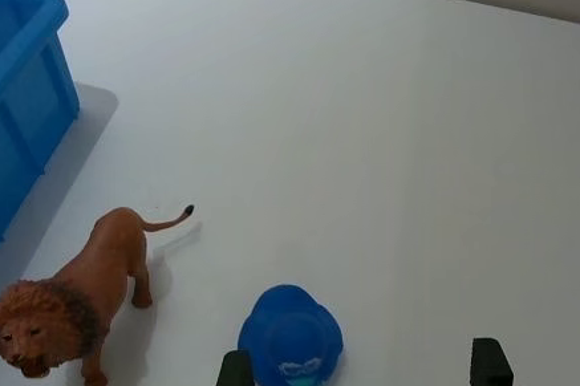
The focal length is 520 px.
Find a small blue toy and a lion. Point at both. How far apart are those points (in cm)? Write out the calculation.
Small blue toy: pixel (291, 337), depth: about 21.6 cm
Lion: pixel (49, 321), depth: about 17.9 cm
Gap across the image: about 8.1 cm
Depth gap = 21.6 - 17.9 = 3.7 cm
Straight-line distance = sqrt(gap across the image^2 + depth gap^2) = sqrt(8.1^2 + 3.7^2) = 8.9 cm
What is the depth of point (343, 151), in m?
0.336
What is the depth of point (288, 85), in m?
0.368
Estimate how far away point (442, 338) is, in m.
0.268
